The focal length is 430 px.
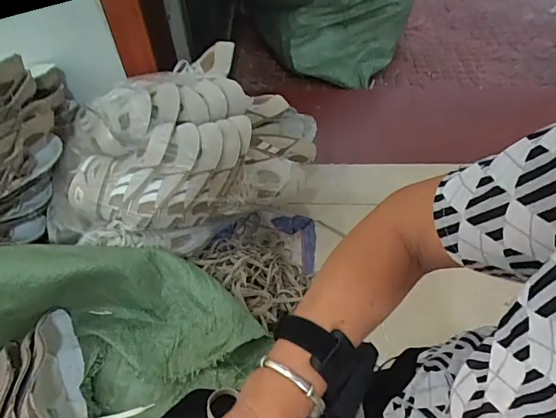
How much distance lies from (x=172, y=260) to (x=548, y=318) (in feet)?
2.13

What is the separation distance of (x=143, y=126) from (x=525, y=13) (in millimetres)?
1891

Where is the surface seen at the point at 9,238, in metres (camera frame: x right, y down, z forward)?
(-0.584, 0.065, 0.940)

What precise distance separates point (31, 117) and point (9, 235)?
287 mm

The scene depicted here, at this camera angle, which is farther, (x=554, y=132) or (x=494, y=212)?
(x=494, y=212)

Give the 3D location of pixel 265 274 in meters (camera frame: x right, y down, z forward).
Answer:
(-0.026, 0.132, 0.875)

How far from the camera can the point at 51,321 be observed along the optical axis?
2.620 feet

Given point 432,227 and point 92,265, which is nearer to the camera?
point 432,227

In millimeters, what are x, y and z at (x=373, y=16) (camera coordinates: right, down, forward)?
(350, -707, 1589)

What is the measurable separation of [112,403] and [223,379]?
20.9cm

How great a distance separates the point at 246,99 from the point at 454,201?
68.4 centimetres

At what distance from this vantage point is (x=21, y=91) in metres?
0.79

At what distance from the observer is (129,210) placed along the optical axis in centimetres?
79.4

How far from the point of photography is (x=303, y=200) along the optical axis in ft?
3.58

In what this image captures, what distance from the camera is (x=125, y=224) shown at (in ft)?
2.68

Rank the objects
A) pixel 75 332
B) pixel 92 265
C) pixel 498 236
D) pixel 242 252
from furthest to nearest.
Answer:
1. pixel 242 252
2. pixel 75 332
3. pixel 92 265
4. pixel 498 236

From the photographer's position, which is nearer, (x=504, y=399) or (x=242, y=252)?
(x=504, y=399)

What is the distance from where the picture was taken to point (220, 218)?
0.90m

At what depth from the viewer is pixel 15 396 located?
0.66 metres

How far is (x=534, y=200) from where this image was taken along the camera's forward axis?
24.1cm

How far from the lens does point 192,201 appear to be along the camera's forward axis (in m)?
0.81

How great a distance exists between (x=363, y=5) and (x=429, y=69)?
337 mm

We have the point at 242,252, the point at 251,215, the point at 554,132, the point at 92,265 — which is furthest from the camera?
the point at 251,215
